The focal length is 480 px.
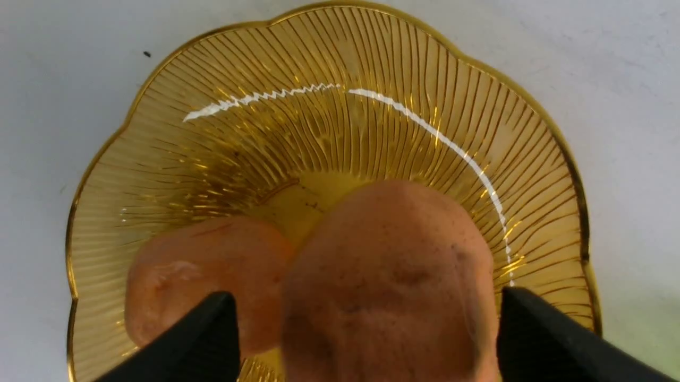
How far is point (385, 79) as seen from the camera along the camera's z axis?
213 mm

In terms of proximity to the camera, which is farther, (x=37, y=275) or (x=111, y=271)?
(x=37, y=275)

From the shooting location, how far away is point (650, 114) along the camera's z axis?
205 millimetres

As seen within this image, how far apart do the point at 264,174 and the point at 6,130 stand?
231mm

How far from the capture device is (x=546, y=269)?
7.59 inches

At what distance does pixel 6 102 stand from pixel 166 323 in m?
0.268

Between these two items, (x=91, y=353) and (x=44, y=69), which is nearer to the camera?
(x=91, y=353)

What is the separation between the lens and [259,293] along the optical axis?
0.612 ft

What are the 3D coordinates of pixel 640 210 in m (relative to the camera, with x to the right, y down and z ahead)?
(0.122, 0.005, 0.204)

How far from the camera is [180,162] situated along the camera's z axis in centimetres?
25.0

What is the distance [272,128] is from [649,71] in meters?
0.173

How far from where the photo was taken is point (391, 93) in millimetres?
215

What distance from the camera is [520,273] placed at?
0.200 metres

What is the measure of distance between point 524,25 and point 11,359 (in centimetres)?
37.8

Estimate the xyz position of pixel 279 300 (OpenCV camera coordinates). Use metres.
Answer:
(-0.027, 0.039, 0.186)

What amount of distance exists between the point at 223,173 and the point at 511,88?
14.9cm

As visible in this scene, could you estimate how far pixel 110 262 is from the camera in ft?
0.749

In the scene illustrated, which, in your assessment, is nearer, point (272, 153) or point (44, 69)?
point (272, 153)

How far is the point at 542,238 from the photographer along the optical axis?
194 millimetres

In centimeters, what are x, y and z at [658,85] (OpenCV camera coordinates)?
(13.1, -4.9, 20.5)
